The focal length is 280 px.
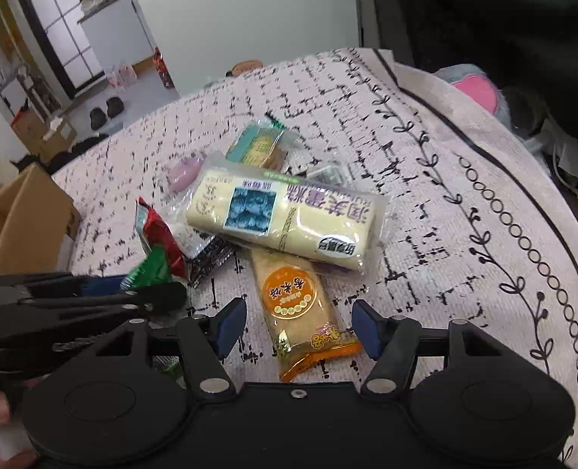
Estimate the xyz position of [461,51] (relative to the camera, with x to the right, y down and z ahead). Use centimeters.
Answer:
(17.8, -19.2, 21.0)

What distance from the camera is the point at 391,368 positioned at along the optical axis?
0.062 m

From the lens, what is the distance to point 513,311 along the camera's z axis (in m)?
0.121

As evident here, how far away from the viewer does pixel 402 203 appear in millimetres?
186

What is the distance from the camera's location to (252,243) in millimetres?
169

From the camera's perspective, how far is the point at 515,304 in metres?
0.122

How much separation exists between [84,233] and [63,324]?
241 millimetres

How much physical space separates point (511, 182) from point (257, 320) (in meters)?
0.210

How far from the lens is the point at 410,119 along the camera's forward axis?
0.698ft

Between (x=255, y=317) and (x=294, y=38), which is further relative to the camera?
(x=294, y=38)

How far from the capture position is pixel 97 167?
1.082 ft

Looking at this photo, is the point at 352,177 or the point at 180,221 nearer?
the point at 352,177

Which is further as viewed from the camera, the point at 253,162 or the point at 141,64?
the point at 141,64

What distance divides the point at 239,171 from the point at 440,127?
174mm

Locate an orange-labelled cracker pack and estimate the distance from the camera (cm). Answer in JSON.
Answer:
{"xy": [298, 304], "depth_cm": 15.4}

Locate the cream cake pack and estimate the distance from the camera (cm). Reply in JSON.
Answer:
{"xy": [283, 217], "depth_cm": 15.8}

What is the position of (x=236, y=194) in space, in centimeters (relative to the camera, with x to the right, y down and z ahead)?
(-3.2, -2.5, 17.1)

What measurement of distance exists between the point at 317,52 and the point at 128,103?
1260mm

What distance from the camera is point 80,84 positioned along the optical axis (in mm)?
2103
